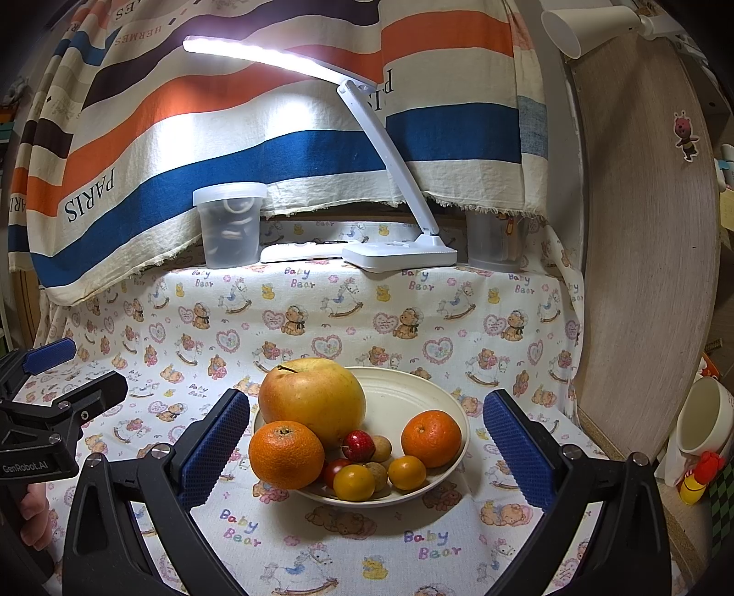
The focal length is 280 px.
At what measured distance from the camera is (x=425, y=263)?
1.039 feet

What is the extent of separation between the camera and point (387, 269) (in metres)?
0.300

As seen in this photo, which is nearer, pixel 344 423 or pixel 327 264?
pixel 344 423

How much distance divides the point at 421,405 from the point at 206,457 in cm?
25.2

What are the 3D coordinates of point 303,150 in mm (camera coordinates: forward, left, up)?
(314, 81, 204)

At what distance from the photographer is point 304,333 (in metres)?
0.328

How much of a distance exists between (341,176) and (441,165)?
15.4 cm

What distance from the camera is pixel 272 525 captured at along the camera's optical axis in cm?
14.6

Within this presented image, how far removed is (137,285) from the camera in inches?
12.41

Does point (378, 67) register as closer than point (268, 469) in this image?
No

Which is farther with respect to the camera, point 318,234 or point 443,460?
point 318,234

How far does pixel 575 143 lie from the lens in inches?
10.26

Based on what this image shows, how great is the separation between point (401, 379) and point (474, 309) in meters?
0.118

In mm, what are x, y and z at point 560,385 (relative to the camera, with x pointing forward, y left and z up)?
(309, -264, -104)

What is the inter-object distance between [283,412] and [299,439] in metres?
0.037

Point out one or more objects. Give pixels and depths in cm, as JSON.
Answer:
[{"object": "printed cloth", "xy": [321, 293], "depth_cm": 31.3}, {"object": "cream bowl", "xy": [441, 399], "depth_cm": 27.9}]

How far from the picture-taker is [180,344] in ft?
1.108

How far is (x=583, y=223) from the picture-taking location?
0.282 meters
